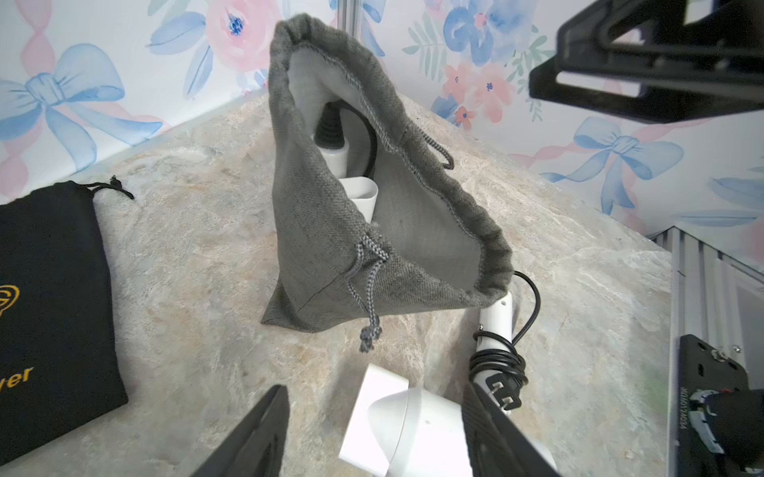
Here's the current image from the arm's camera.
Input: Would you need to subtract from the back black pouch seen at (62, 386)'s x-coordinate to reach the centre's x?
Output: no
Input: Would the drawstring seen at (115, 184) survive a crop that discards the left half of the image?
Output: no
Input: Of the left or right border of the picture, which does the drawstring sit nearer to?
Output: left
Input: If I put my fingers on the left side of the back black pouch seen at (62, 386), from the camera's view, are they between the back black pouch seen at (62, 386) and the grey pouch seen at (372, 254)?
Output: no
Input: Compared with the drawstring, does the back black pouch seen at (62, 386) have more room between it and the photo's bottom edge?
Output: no
Input: Which statement about distance from the camera is true: the back black pouch seen at (62, 386) is nearer or the drawstring is nearer?
Output: the back black pouch is nearer
